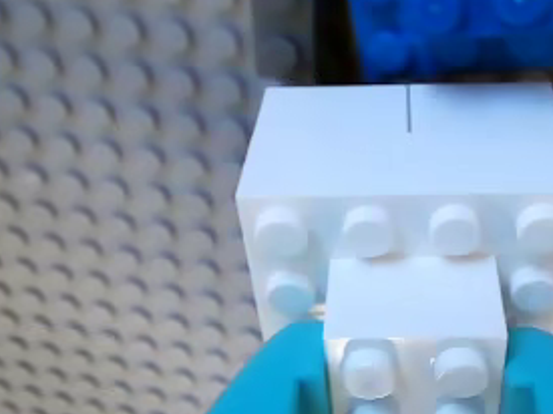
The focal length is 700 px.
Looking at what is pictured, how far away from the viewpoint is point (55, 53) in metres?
0.111

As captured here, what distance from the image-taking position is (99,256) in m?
0.133

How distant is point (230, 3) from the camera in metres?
0.096

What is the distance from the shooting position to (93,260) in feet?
0.440

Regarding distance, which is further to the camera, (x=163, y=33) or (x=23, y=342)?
(x=23, y=342)

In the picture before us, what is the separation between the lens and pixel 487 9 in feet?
0.198

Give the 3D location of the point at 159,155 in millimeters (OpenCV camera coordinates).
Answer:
(-18, -8, 116)

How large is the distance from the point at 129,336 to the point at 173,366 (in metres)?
0.010

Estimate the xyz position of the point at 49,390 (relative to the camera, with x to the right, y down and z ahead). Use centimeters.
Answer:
(-4.8, 3.9, 16.2)

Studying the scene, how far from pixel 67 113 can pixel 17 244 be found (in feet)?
0.110

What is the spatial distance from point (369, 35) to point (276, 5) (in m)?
0.011

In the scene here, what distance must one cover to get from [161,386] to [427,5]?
0.361ft

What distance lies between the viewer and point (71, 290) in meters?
0.141

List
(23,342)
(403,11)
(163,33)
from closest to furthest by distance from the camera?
(403,11) → (163,33) → (23,342)

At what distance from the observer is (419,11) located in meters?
0.061

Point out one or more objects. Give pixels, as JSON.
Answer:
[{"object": "white brick", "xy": [411, 193]}]

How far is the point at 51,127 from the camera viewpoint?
0.119 metres

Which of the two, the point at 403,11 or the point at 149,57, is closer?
the point at 403,11
